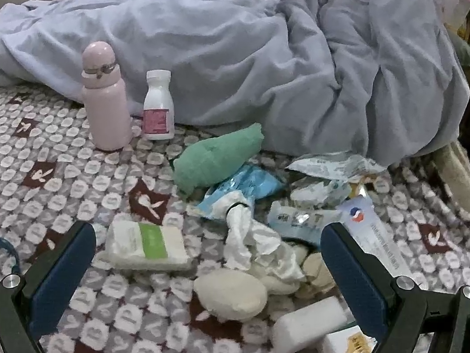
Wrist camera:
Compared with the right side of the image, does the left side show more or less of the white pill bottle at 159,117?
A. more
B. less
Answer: A
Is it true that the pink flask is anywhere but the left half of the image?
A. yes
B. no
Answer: B
